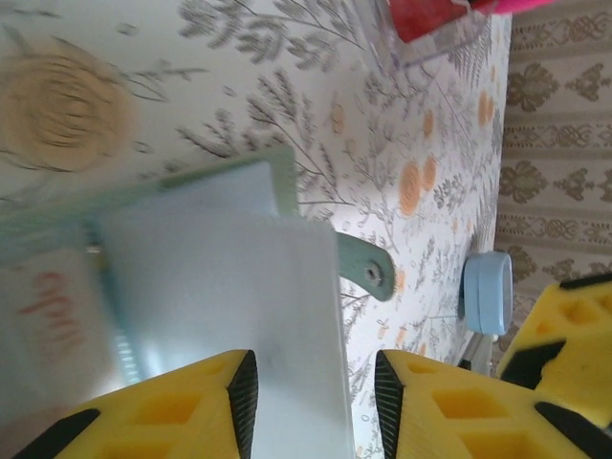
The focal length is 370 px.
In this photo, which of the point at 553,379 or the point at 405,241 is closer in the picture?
the point at 553,379

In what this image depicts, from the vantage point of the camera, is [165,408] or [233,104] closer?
[165,408]

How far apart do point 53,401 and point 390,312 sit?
213 millimetres

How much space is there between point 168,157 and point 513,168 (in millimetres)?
604

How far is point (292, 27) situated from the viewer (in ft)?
0.480

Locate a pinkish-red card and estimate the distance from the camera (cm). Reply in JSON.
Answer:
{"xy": [48, 306], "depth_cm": 8.7}

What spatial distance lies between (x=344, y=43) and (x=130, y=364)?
16.1 cm

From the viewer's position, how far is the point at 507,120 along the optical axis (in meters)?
0.573

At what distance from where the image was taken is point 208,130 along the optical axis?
12.0 centimetres

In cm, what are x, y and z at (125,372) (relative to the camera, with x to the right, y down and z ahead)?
(-5.2, 4.0, 10.5)

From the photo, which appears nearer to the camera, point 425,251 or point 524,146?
point 425,251

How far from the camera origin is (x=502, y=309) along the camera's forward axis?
401 mm

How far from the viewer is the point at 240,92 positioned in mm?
129

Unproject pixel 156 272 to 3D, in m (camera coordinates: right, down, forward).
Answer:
(-0.042, 0.011, 0.102)

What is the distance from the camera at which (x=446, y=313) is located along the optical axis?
1.280 ft

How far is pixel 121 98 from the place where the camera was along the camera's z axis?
3.82 inches

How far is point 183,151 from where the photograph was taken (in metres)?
0.114

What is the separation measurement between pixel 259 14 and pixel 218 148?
0.170 ft
